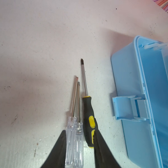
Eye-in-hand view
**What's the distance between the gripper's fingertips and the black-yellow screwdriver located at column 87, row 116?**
approx. 3.1 in

